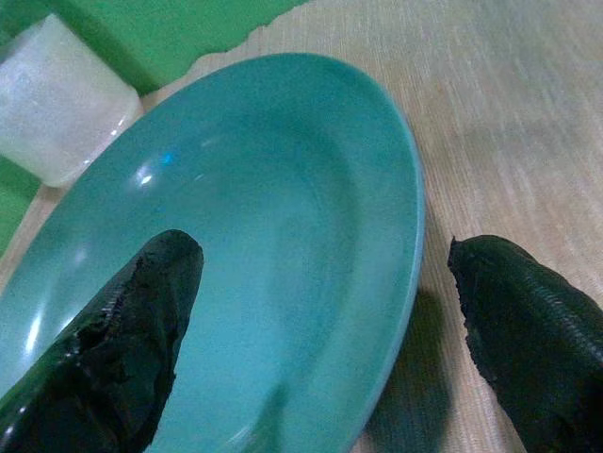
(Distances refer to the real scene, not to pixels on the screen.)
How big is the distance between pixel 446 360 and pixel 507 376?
0.122ft

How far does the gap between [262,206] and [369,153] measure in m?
0.062

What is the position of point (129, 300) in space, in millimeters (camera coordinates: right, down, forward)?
(-31, 14, 69)

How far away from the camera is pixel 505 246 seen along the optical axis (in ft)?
0.280

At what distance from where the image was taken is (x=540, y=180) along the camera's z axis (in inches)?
5.10

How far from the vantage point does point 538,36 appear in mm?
163

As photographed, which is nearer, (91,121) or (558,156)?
(558,156)

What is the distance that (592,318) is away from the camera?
0.063 metres

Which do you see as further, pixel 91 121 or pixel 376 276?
pixel 91 121

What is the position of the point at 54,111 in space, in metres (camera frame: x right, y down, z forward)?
(-0.172, -0.080, 0.265)

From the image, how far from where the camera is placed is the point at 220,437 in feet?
0.411

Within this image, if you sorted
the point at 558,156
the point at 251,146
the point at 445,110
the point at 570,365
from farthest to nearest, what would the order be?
the point at 251,146
the point at 445,110
the point at 558,156
the point at 570,365

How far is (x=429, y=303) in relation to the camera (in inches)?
4.81

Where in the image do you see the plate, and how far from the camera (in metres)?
[282,189], 0.173 metres

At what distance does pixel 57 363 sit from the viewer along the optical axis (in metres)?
0.057

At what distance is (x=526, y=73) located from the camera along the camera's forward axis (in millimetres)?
156

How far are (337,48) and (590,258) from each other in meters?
0.180

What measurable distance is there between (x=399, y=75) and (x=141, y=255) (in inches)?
6.34
